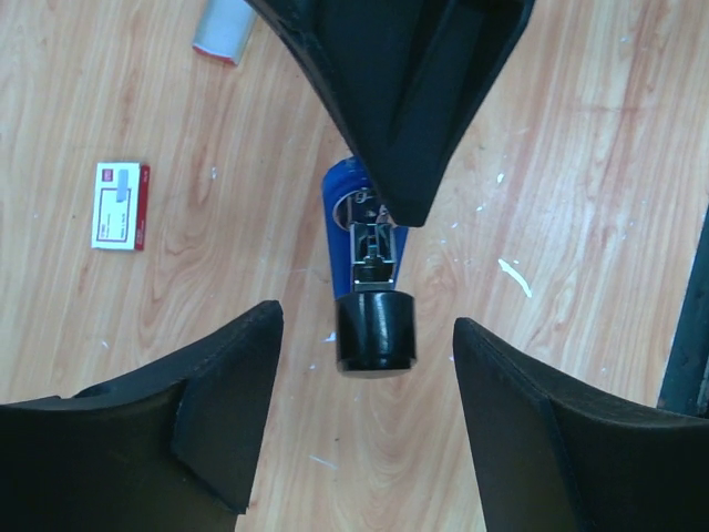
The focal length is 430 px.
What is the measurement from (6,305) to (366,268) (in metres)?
0.38

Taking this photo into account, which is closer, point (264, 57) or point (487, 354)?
point (487, 354)

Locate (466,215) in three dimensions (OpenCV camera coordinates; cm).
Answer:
(7.6, -3.9, 31.2)

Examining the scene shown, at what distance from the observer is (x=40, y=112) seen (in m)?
0.36

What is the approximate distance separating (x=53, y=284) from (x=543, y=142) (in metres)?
0.40

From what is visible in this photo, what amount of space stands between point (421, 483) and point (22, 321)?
0.35 m

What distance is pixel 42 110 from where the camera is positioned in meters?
0.36

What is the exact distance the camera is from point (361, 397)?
1.048 ft

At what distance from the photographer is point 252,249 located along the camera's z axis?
33.5cm

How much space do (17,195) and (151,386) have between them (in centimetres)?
39.7

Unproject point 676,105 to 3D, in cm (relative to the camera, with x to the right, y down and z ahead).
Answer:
(21.6, -11.3, 29.3)

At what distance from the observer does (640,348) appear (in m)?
0.29

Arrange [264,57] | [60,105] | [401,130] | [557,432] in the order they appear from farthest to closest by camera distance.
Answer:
1. [60,105]
2. [264,57]
3. [401,130]
4. [557,432]

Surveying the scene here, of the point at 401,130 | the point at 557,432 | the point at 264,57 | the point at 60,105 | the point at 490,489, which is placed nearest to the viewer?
the point at 557,432

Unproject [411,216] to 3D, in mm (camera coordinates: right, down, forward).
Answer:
(18, -19, 158)

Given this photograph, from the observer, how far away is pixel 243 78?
0.34 m

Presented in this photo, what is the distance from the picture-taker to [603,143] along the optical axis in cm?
30.0

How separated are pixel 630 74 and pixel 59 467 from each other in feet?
1.21

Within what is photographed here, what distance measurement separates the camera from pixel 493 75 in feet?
0.42

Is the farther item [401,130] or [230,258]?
[230,258]

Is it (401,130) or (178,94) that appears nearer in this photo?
(401,130)

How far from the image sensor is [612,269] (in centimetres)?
29.7

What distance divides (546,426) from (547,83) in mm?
297
